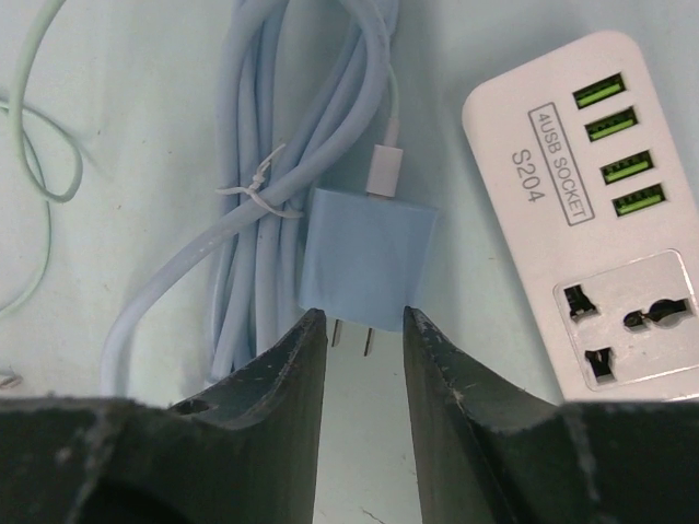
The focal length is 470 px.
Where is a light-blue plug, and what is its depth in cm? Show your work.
Position in the image: (370, 234)
Edges: (351, 320), (376, 198)
Span in the image = √((376 - 351)² + (320 - 198)²) = 125 px
True span ≈ 3.6 cm
Distance = focal length · true span / span in the image = 470 · 3.6 / 125 = 13.5 cm
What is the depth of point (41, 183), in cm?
21.4
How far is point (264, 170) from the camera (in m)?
0.137
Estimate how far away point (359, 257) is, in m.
0.134
